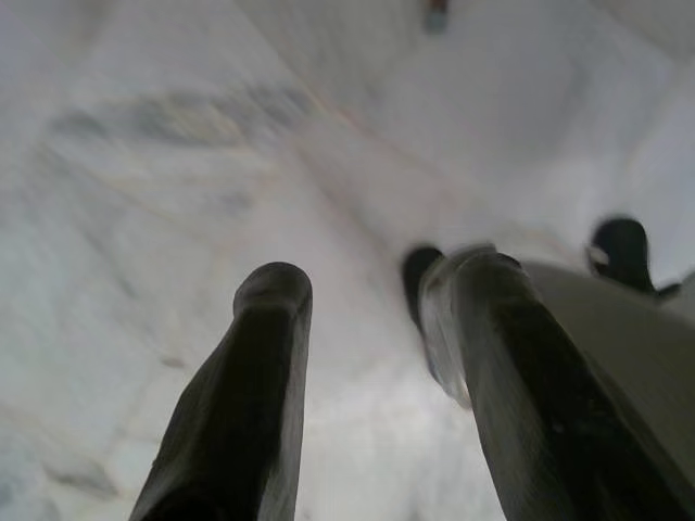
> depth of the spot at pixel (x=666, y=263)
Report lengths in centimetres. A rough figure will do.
about 56 centimetres
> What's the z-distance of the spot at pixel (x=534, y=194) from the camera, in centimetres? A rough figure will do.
about 57 centimetres
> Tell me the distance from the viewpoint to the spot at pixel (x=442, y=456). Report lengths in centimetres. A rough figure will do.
about 61 centimetres
